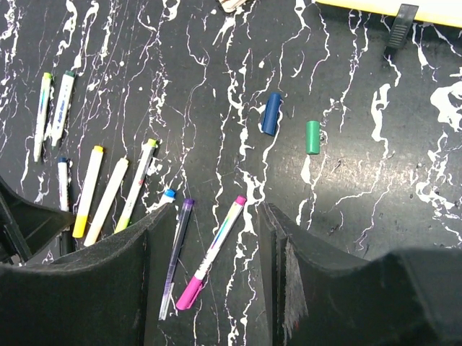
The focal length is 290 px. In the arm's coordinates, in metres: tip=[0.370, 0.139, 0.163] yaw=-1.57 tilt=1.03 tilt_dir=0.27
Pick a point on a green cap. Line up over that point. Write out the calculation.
Green cap: pixel (313, 127)
Going straight down, the gripper lands at: (277, 205)
Offset right in the image ≈ 0.038 m
Offset up in the image ≈ 0.073 m
Image right, in the arm's axes = (cos(yaw), sin(yaw)) = (cos(-1.57), sin(-1.57)) = (0.001, -1.000)
Image up, in the arm's axes = (-sin(yaw), cos(yaw)) = (1.000, 0.001)
Move = offset right × image right + offset up × image up = 0.038 × (0.001, -1.000) + 0.073 × (1.000, 0.001) = (0.073, -0.038) m
New position = tip + move = (0.370, 0.139) + (0.073, -0.038) = (0.443, 0.101) m
Distance to move = √(0.073² + (-0.038)²) = 0.082 m
Lined up already (within 0.02 m)? 0.082 ≥ 0.02, so no
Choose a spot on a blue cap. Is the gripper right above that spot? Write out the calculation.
Blue cap: pixel (271, 111)
Going straight down, the gripper lands at: (277, 205)
Offset right in the image ≈ -0.002 m
Offset up in the image ≈ 0.093 m
Image right, in the arm's axes = (cos(yaw), sin(yaw)) = (cos(-1.57), sin(-1.57)) = (0.001, -1.000)
Image up, in the arm's axes = (-sin(yaw), cos(yaw)) = (1.000, 0.001)
Move = offset right × image right + offset up × image up = -0.002 × (0.001, -1.000) + 0.093 × (1.000, 0.001) = (0.093, 0.002) m
New position = tip + move = (0.370, 0.139) + (0.093, 0.002) = (0.463, 0.141) m
Distance to move = √(0.093² + 0.002²) = 0.093 m
Lined up (within 0.02 m)? 0.093 ≥ 0.02, so no
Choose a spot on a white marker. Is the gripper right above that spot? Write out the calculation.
White marker: pixel (69, 76)
Going straight down, the gripper lands at: (277, 205)
Offset right in the image ≈ -0.282 m
Offset up in the image ≈ 0.176 m
Image right, in the arm's axes = (cos(yaw), sin(yaw)) = (cos(-1.57), sin(-1.57)) = (0.001, -1.000)
Image up, in the arm's axes = (-sin(yaw), cos(yaw)) = (1.000, 0.001)
Move = offset right × image right + offset up × image up = -0.282 × (0.001, -1.000) + 0.176 × (1.000, 0.001) = (0.176, 0.282) m
New position = tip + move = (0.370, 0.139) + (0.176, 0.282) = (0.546, 0.421) m
Distance to move = √(0.176² + 0.282²) = 0.332 m
Lined up (within 0.02 m)? 0.332 ≥ 0.02, so no
